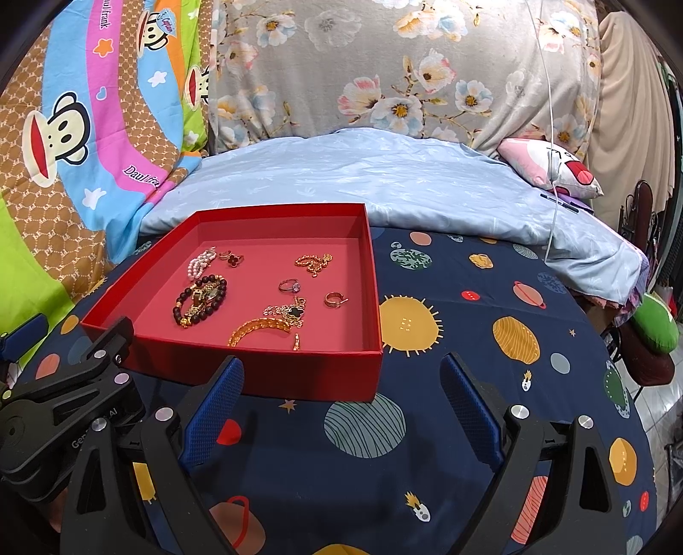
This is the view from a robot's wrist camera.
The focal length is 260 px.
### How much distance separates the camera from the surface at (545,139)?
Roughly 76.3 cm

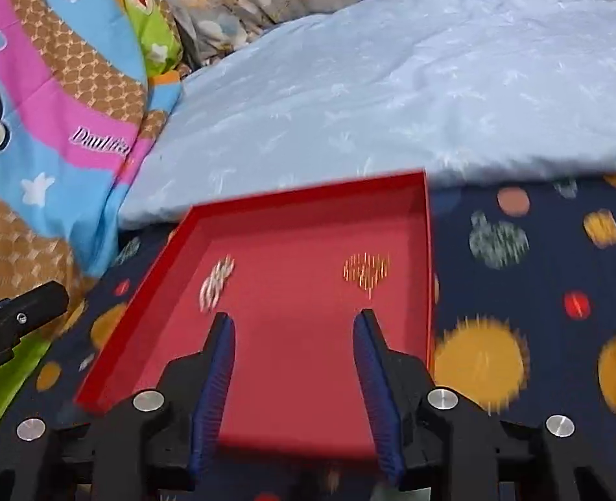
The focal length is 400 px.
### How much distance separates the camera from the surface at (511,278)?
Roughly 27.7 cm

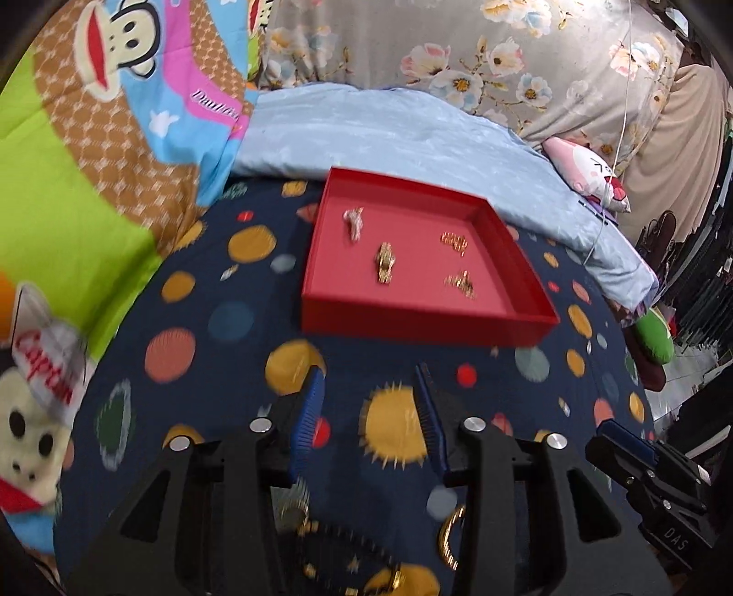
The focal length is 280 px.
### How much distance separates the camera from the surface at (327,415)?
Roughly 18.7 cm

